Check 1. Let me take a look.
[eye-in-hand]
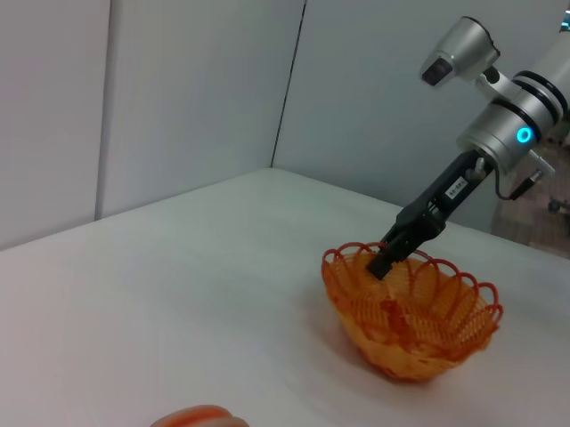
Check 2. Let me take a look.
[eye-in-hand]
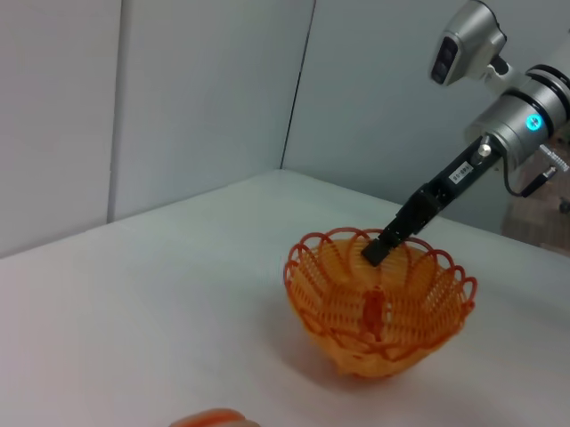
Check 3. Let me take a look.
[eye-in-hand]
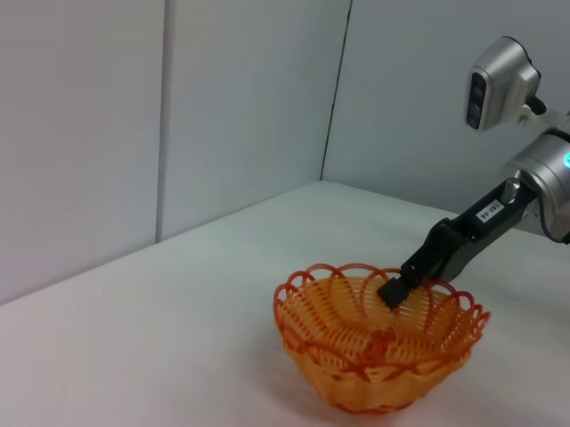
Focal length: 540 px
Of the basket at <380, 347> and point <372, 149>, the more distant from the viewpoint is point <372, 149>.
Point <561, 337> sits 19 inches from the camera.
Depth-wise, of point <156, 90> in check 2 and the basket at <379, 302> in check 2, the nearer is the basket at <379, 302> in check 2.
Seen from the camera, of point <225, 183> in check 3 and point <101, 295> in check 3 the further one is point <225, 183> in check 3.
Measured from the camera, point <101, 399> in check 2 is 12 inches away.
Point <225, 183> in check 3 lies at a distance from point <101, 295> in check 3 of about 9 inches.
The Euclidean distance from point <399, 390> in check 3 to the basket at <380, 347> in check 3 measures 3 inches.
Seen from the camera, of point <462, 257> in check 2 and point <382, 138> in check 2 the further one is point <382, 138> in check 2.
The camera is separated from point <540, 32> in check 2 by 28 inches.
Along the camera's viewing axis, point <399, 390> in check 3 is 13 inches out.
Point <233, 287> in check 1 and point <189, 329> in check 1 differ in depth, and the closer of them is point <189, 329> in check 1.
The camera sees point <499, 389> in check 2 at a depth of 16 inches.
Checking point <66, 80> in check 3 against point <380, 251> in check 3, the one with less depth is point <66, 80> in check 3.
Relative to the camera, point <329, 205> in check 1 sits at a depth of 30 inches.
